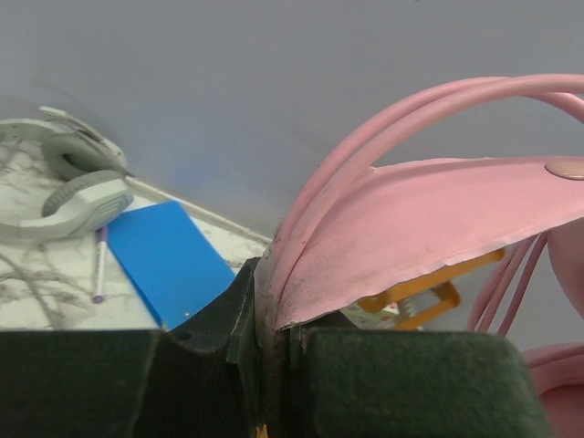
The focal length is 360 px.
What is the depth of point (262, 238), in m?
0.767
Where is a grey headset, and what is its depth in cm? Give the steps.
Pixel: (94, 195)
Endpoints: (66, 112), (66, 236)
Span in the image = 236 − 112 = 124 px
Physical span ≈ 17.1 cm
Distance = focal length × physical span / span in the image = 360 × 17.1 / 124 = 49.6 cm
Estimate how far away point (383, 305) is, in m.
0.370
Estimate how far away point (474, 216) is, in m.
0.091
